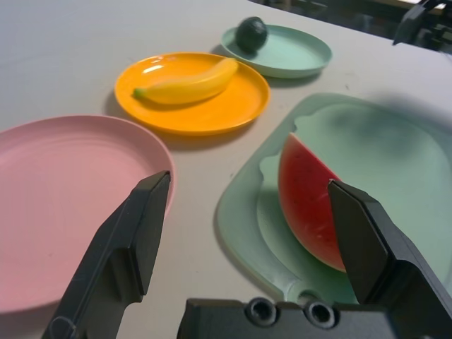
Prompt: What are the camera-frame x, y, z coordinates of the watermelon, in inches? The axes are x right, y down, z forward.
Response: [2.3, 0.2, 7.9]

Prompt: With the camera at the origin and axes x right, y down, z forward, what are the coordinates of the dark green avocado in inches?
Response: [1.6, -8.7, 17.6]

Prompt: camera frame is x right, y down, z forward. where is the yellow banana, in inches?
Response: [-1.7, -4.0, 13.4]

